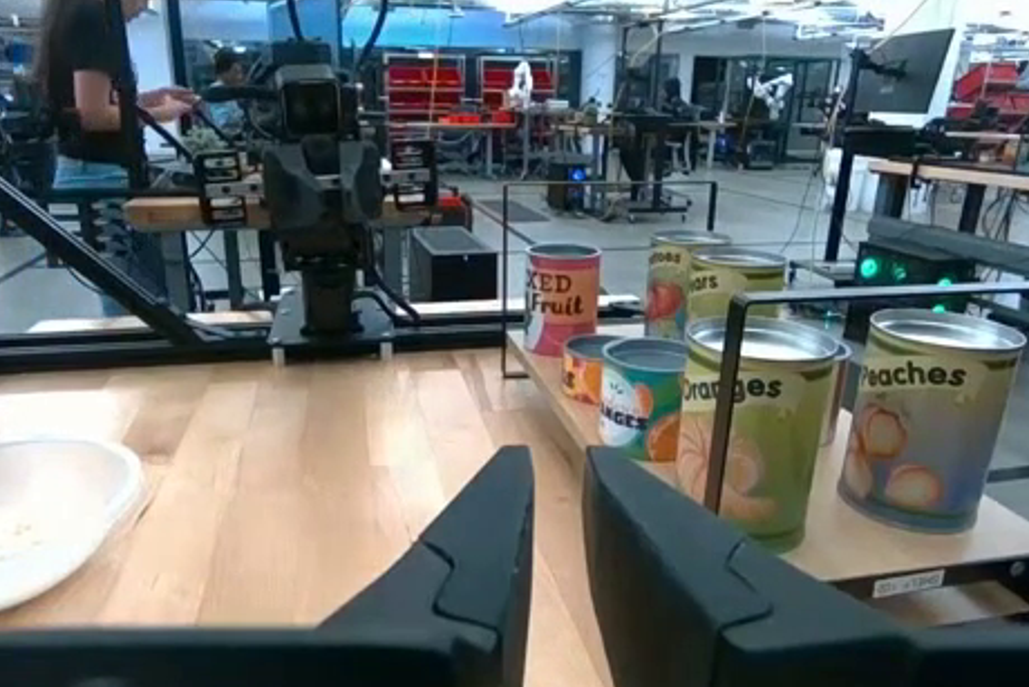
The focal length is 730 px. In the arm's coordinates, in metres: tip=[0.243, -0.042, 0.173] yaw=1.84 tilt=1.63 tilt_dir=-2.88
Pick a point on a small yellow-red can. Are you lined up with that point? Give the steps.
Small yellow-red can: pixel (582, 345)
Where the gripper would land, going straight down: below the image
Error right in the image: about 0.057 m
Error up in the image: about 0.435 m
Image right, in the arm's axes = (cos(yaw), sin(yaw)) = (cos(1.84), sin(1.84)) = (-0.266, 0.964)
Image up, in the arm's axes = (-sin(yaw), cos(yaw)) = (-0.964, -0.266)
Move = error right * image right + error up * image up = 0.057 * (-0.266, 0.964) + 0.435 * (-0.964, -0.266) = (-0.435, -0.061) m
Target = tip + move = (0.243, -0.042) + (-0.435, -0.061) = (-0.192, -0.103) m
Length of the move = sqrt((-0.435)^2 + (-0.061)^2) = 0.439 m
Lined up (within 0.02 m)? 0.439 >= 0.02, so no
